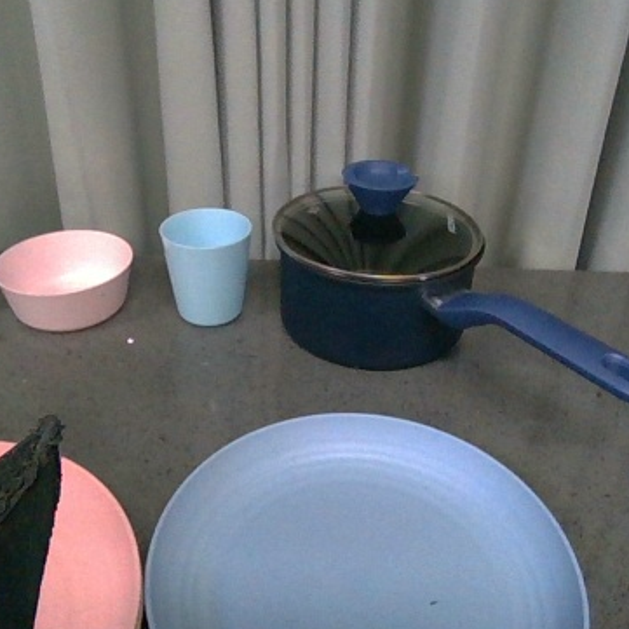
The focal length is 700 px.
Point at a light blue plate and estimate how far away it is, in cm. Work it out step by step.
Pixel: (347, 556)
Endpoints: (148, 558), (575, 558)
Apparent size = 575 - 148 = 427 px
True size ~ 22.0 cm
Depth = focal length * true size / apparent size = 700 * 22.0 / 427 = 36.1 cm
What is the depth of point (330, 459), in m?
0.446
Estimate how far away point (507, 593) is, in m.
0.364
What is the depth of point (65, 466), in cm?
39.9
